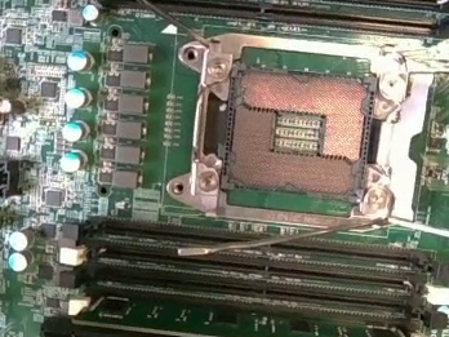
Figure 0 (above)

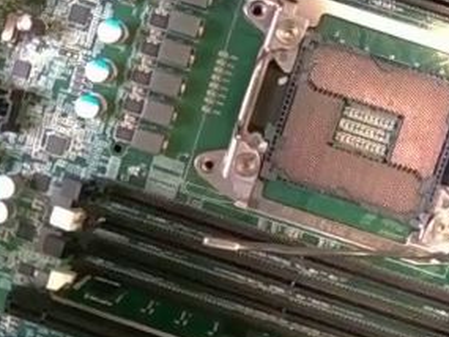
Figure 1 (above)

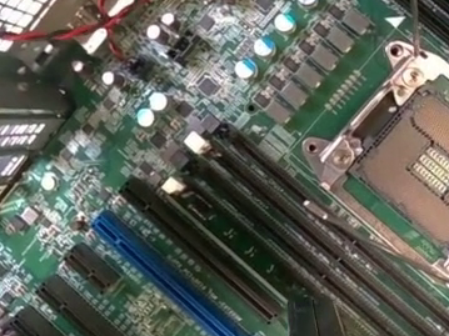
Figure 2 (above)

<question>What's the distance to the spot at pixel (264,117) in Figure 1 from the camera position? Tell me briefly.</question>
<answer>8.5 inches or so.</answer>
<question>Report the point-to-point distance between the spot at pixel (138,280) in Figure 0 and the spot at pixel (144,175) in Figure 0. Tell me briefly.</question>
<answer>Close to 1.8 inches.</answer>
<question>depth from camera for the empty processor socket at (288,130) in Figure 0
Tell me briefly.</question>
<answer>It's roughly 8.4 inches from the lens.</answer>
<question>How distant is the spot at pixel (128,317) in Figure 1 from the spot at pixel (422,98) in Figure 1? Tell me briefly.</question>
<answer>4.8 inches or so.</answer>
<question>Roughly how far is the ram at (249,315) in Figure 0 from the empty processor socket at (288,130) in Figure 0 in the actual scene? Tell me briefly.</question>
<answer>It's about 3.1 inches.</answer>
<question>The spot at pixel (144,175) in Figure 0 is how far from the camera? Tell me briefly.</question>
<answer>8.6 inches, roughly.</answer>
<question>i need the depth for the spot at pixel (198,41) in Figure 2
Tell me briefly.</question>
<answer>8.7 inches.</answer>
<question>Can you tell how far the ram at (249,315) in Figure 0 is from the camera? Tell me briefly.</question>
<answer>That's 8.4 inches.</answer>
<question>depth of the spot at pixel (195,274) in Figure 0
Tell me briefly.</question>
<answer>It's about 8.7 inches away.</answer>
